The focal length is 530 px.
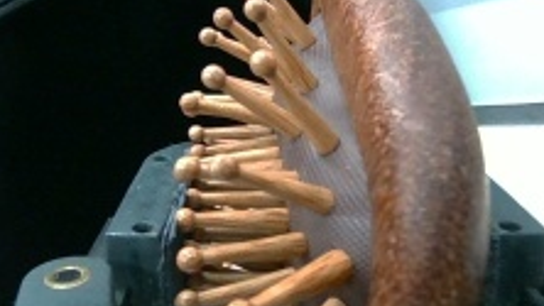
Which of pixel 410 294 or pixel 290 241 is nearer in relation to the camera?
pixel 410 294

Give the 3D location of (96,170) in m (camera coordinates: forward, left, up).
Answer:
(1.259, 0.420, -0.041)

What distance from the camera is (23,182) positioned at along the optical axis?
115.8 cm

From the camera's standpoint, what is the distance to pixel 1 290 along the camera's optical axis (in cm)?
114.3

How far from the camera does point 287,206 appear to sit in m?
0.095

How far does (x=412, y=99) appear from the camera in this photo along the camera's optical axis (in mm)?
70

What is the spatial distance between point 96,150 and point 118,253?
1.240 m

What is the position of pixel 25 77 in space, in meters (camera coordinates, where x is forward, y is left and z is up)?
(1.143, 0.538, 0.166)

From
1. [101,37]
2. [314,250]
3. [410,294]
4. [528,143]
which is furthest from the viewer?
[101,37]

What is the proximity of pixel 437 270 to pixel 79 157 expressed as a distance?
126.0 centimetres

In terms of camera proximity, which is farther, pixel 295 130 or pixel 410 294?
pixel 295 130

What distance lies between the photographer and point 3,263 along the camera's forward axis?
1.143 m

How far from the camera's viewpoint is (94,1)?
122.6 centimetres

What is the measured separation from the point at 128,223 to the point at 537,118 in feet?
5.549

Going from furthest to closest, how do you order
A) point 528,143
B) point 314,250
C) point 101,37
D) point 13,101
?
point 101,37, point 13,101, point 528,143, point 314,250

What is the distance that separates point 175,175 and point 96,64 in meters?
1.228

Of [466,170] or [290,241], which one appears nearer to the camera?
[466,170]

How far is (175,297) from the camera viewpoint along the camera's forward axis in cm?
8.5

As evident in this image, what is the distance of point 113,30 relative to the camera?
126.1 centimetres

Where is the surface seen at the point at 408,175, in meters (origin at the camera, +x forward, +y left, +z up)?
(0.066, -0.017, -0.003)

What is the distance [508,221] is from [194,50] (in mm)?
1360

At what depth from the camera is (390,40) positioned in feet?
0.250

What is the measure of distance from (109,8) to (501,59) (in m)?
1.083
